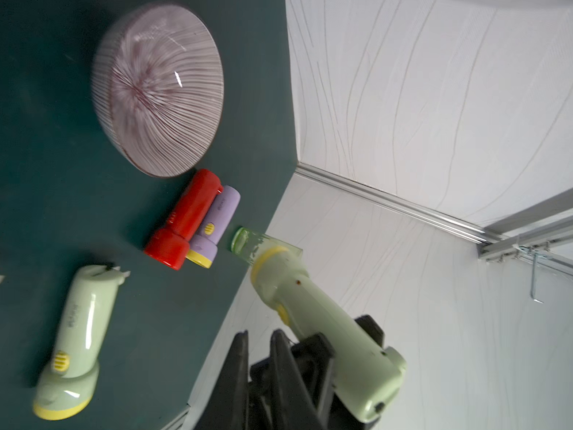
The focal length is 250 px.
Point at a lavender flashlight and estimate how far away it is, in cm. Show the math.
Location: (212, 227)
Edges: (196, 263), (229, 186)
Span in the image = sqrt((229 - 196)^2 + (263 - 186)^2) = 84 px
Real span ≈ 12.0 cm
Distance from the camera = focal length * real span / span in the image = 250 * 12.0 / 84 = 35.7 cm
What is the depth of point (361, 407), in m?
0.13
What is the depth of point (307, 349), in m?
0.15
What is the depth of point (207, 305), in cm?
52.8
